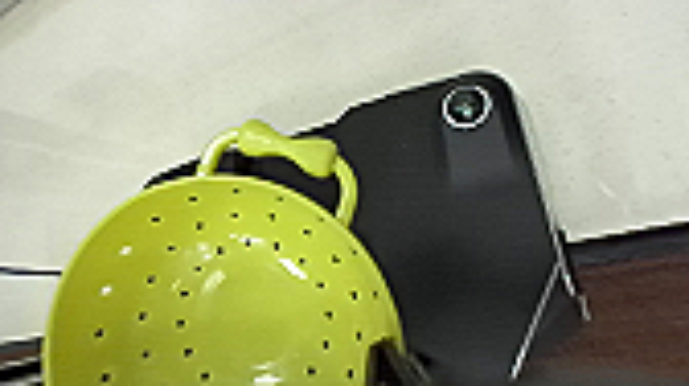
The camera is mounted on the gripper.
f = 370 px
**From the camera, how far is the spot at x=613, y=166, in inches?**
roughly 24.6 inches

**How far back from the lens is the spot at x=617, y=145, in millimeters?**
roughly 627 millimeters

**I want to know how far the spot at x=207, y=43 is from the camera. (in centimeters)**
roughly 97.3 centimeters

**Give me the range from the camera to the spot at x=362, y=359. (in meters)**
roughly 0.139 meters

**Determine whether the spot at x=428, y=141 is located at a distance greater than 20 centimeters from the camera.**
yep

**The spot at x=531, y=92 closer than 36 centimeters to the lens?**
nope

